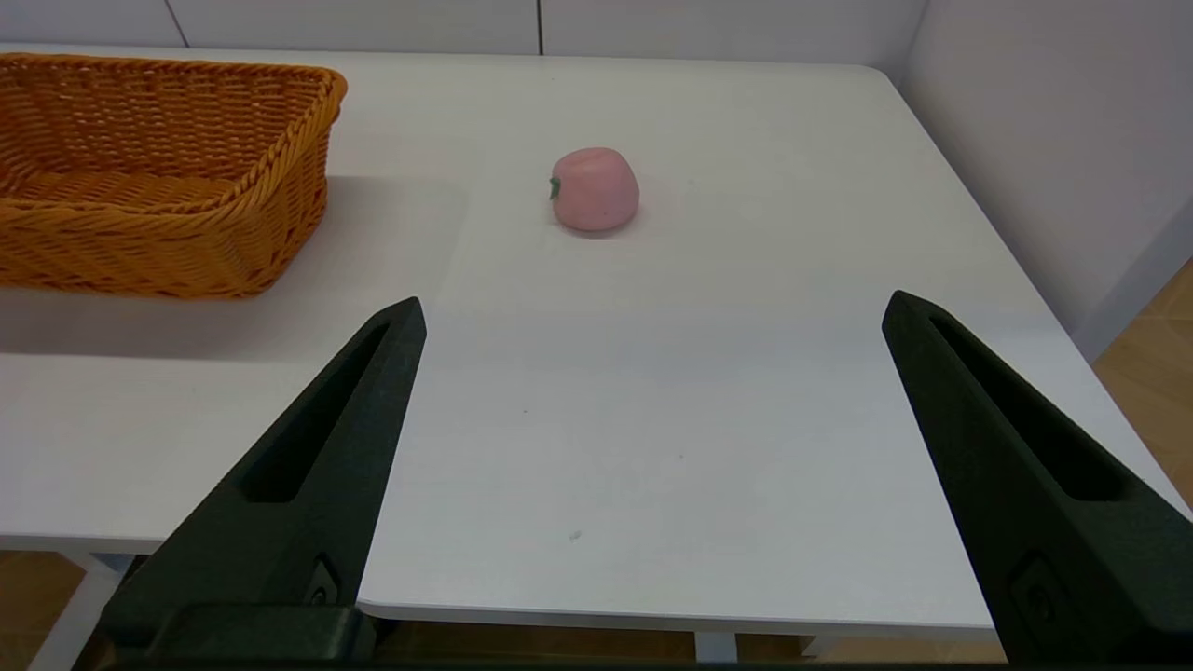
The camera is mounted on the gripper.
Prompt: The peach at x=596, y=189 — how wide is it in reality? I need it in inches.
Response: 2.4 inches.

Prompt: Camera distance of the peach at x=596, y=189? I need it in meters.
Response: 0.400 meters.

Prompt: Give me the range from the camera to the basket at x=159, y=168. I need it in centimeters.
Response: 45.4 centimeters.

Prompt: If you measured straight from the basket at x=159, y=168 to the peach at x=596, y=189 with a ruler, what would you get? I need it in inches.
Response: 13.3 inches.

